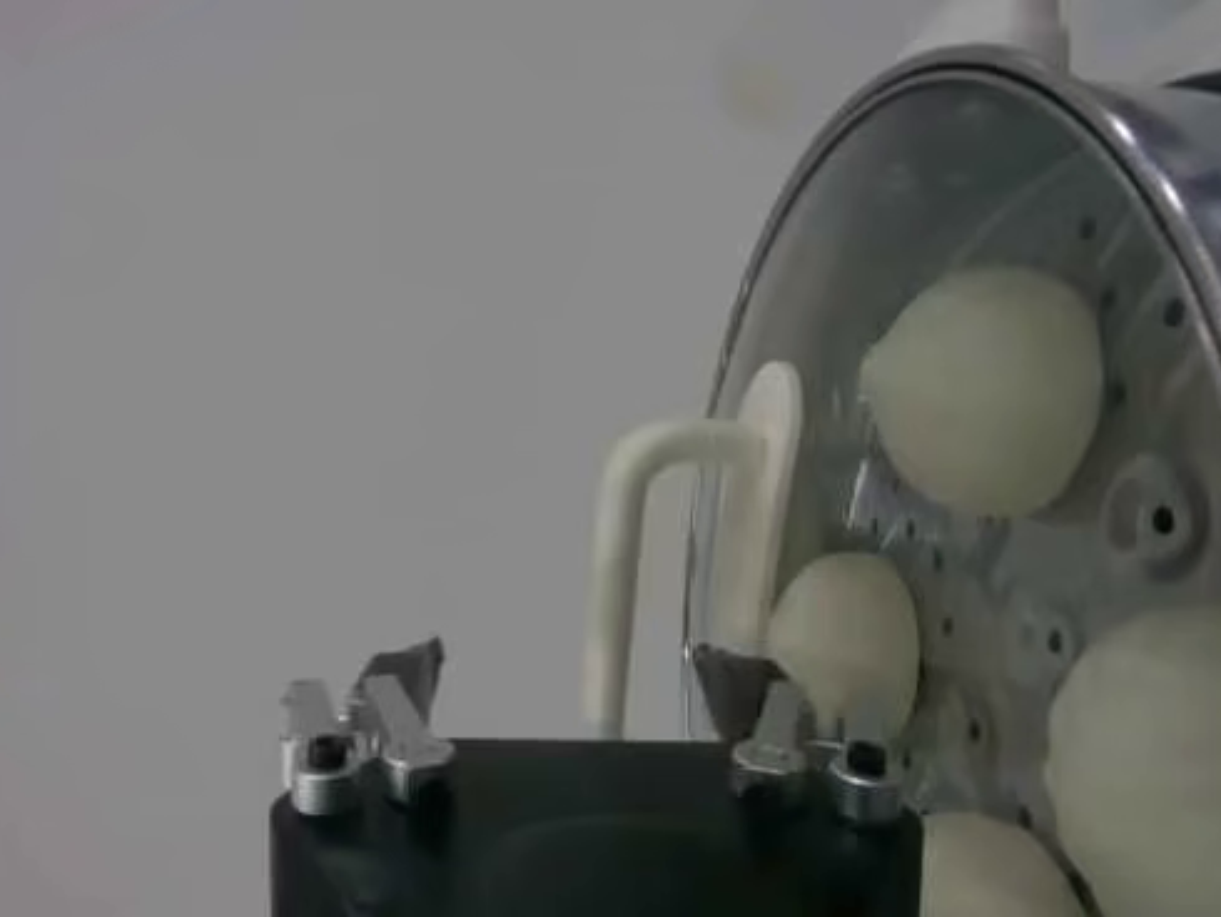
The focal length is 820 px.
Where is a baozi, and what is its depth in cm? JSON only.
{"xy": [983, 387], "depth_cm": 23.7}
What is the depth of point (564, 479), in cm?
58.3
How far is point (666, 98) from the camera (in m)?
0.573
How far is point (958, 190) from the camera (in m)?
0.257
